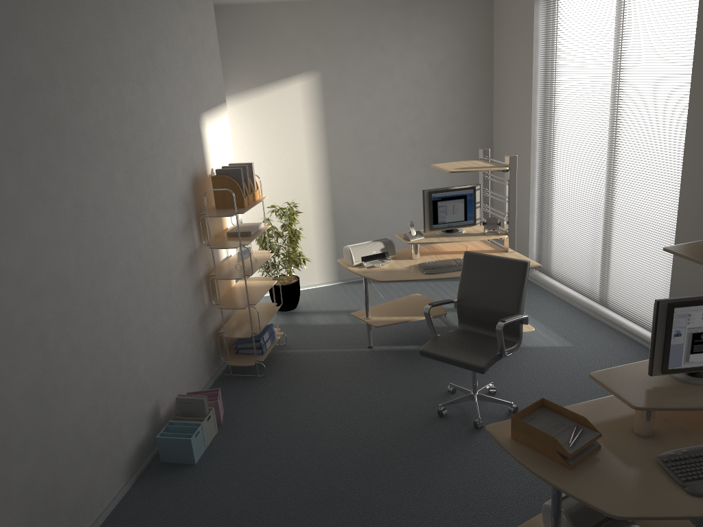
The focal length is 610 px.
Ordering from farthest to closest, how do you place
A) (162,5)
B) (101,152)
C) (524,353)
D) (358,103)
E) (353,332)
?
(358,103) > (353,332) > (524,353) > (162,5) > (101,152)

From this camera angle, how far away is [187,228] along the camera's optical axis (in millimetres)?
4592

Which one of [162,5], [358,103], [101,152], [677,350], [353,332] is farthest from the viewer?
[358,103]

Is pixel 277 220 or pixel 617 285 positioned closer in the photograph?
pixel 617 285

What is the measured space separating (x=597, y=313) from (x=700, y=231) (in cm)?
147

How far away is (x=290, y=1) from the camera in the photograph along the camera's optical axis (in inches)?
233

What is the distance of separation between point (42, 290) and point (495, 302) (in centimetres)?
279

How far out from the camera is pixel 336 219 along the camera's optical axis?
265 inches

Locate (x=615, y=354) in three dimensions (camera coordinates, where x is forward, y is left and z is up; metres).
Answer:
(4.92, -2.14, -0.74)

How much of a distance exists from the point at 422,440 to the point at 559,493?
1.51 meters

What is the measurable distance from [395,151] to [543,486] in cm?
411

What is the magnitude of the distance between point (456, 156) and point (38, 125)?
4.78 meters

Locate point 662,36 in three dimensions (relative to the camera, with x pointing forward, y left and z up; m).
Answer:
(4.45, -2.27, 1.66)

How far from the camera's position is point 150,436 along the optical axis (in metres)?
4.06

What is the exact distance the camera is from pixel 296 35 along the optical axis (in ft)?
19.9

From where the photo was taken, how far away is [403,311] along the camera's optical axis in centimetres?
535

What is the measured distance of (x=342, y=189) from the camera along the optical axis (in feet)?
21.8

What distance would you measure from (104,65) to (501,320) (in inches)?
112

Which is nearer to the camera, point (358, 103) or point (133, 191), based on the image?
point (133, 191)

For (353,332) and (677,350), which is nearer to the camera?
(677,350)

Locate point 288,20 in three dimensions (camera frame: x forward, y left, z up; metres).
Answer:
(6.00, 0.62, 2.40)

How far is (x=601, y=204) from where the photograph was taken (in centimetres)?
539

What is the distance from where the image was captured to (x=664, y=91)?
14.8 feet
